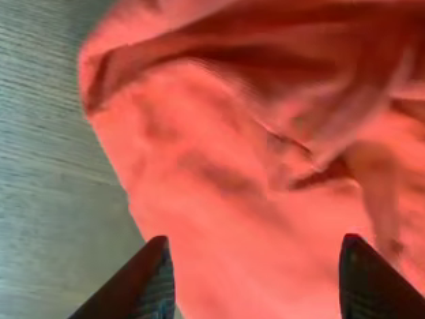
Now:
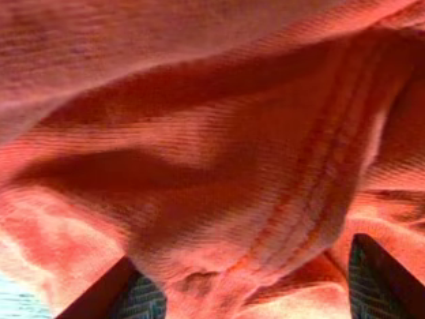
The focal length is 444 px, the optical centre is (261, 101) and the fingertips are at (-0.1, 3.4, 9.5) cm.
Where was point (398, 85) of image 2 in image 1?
[422, 35]
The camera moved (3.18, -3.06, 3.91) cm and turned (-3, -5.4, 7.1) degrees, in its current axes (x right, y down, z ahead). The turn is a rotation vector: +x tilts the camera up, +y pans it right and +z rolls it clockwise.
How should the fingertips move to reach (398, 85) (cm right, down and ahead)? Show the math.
Match in image 1: (422, 35)
Lens distortion: small
Corrected for the turn = (422, 35) rotated by (3, 5.4, -7.1) degrees = (462, -15)
Disparity in y = -15 − 85 = -100 px
Pixels from centre = -15 − 101 = -116 px
Depth = (focal length × move down − pixels from centre × move ahead) ÷ disparity = (444 × (-3.06) − (-116) × 3.91) ÷ (-100) = (-1358.64 − (-453.56)) ÷ (-100) = -905.08 ÷ (-100) = 9.1 cm
Right of the camera = (x − centre x) × depth ÷ focal length = (398 − 261) × 9.1 ÷ 444 = 2.8 cm
Down from the camera = (y − centre y) × depth ÷ focal length = (85 − 101) × 9.1 ÷ 444 = -0.3 cm
From the fingertips = (right, down, depth) − fingertips = (2.8, -0.3, 9.1) − (-0.1, 3.4, 9.5) = (2.9, -3.7, -0.4) cm
Would closing now pinch that exact spot? no
